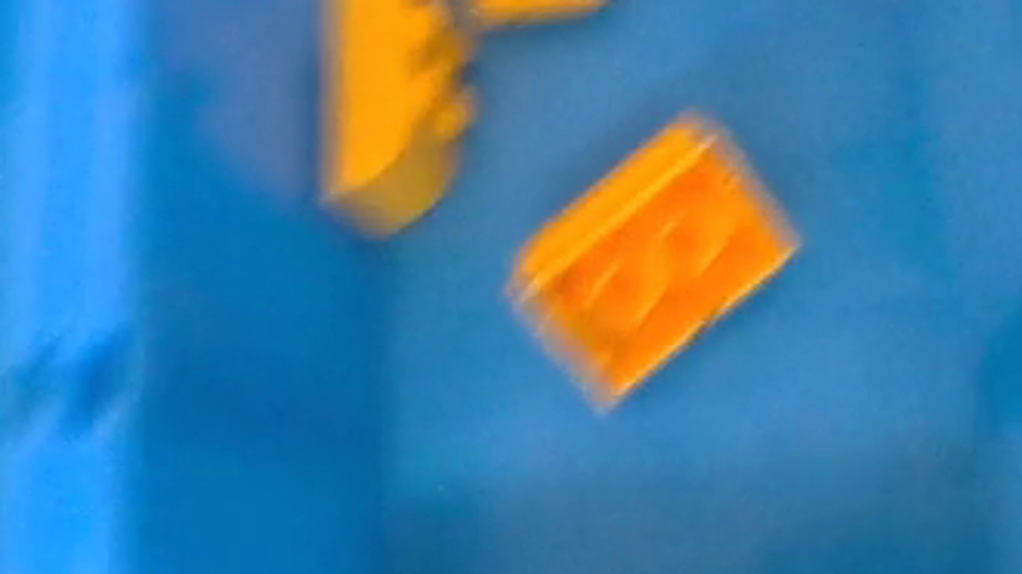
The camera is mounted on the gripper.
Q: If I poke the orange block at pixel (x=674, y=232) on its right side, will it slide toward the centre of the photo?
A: Yes.
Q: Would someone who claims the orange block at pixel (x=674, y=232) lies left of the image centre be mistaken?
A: Yes.
